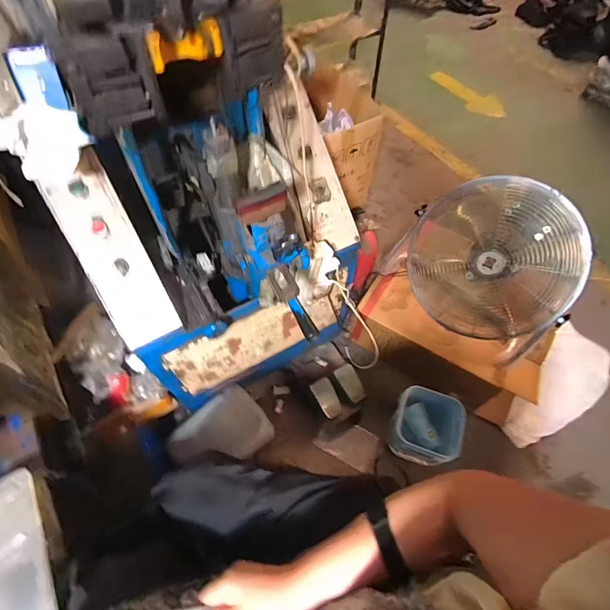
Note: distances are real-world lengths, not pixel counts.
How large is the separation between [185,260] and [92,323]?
0.33 m

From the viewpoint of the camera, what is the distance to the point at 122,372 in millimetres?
1019

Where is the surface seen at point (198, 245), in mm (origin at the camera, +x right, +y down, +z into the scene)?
(-365, -205, 1235)

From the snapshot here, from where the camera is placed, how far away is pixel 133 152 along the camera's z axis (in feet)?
2.32

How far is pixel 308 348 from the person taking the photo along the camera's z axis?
1.45m

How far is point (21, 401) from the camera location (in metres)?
0.69

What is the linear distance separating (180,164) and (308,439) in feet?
3.40

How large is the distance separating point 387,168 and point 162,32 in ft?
5.67

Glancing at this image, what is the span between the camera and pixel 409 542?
0.39 meters

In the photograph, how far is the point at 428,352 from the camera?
137.2cm

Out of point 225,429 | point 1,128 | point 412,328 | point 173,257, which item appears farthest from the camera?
point 412,328

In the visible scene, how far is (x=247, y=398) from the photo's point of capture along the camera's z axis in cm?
123.4

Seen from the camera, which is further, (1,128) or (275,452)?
(275,452)

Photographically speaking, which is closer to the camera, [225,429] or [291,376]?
[225,429]

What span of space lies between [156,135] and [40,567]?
0.91 metres

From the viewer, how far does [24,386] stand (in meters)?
0.69

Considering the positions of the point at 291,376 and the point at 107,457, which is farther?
the point at 291,376

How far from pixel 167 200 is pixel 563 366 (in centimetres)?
162.2

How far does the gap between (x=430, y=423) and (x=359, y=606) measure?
104.1 cm

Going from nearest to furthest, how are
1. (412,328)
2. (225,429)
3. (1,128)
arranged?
1. (1,128)
2. (225,429)
3. (412,328)

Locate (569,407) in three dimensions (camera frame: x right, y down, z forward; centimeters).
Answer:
(105.0, 40.6, 143.2)

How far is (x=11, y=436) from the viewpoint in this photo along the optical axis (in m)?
0.68

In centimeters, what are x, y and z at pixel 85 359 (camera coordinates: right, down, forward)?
(-61.4, 15.2, 100.9)
